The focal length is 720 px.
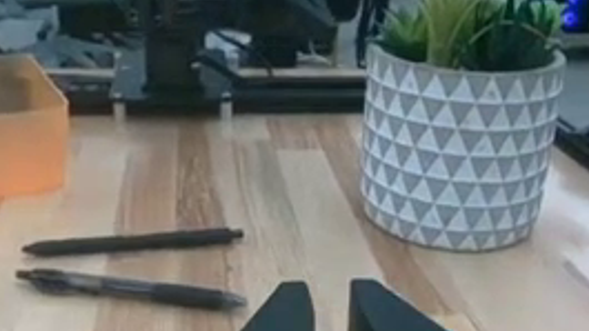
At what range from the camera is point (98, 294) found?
1.396 ft

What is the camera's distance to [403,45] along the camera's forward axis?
50.1 cm

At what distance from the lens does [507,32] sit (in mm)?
464

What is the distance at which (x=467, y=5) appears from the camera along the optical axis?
0.47 meters

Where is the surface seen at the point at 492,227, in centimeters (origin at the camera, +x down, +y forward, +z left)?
(4.2, 49.0, -13.2)

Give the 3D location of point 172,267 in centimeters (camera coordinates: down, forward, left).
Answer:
(6.6, 46.1, 7.9)

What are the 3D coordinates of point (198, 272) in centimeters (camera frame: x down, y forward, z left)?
(6.8, 45.7, 6.2)

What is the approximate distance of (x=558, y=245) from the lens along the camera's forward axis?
51.2 centimetres

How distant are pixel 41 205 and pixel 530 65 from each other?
360 millimetres

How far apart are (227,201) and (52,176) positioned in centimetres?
13.8

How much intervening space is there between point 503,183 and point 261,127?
0.980 ft

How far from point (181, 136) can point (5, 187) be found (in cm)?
18.9

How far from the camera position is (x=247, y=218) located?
0.53 m

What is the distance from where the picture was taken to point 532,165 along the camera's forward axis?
0.48 metres

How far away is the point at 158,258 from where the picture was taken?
0.47 m

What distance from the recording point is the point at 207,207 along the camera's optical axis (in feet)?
1.79

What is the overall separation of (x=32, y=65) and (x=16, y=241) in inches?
9.13

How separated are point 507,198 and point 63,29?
0.80 meters
